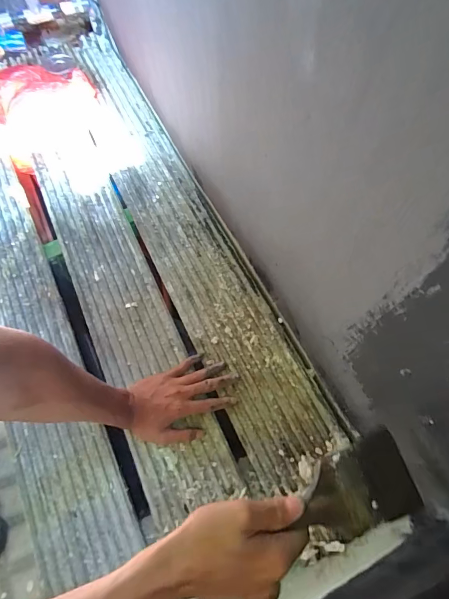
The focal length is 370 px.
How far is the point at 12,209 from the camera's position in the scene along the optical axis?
73.1 centimetres

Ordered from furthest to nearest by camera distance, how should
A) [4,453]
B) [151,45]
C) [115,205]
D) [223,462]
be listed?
1. [4,453]
2. [151,45]
3. [115,205]
4. [223,462]

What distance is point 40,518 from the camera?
0.569m

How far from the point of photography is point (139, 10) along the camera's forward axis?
0.845 metres

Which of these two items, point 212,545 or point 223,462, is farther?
point 223,462

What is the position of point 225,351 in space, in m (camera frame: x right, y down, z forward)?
(0.000, 0.080, 0.617)

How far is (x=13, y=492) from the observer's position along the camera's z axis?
109.2 cm

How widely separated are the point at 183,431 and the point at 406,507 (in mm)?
310

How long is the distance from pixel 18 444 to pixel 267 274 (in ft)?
1.551

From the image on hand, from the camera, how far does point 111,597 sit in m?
0.320

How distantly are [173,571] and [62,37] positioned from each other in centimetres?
108.9

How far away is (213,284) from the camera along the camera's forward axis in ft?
2.134

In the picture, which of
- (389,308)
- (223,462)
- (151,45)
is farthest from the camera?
(151,45)

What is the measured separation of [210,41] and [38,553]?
3.763ft

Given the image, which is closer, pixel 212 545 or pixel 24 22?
pixel 212 545

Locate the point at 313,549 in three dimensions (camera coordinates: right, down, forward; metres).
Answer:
(0.117, 0.327, 0.535)

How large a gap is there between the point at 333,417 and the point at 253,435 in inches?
4.74

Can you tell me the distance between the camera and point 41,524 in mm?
567

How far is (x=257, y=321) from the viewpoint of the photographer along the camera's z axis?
2.042 feet

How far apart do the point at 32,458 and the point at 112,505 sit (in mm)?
146

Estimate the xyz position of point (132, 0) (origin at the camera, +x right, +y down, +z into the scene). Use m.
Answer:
(-0.226, -0.736, 0.818)

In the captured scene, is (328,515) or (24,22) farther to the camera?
(24,22)

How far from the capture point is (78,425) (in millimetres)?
611
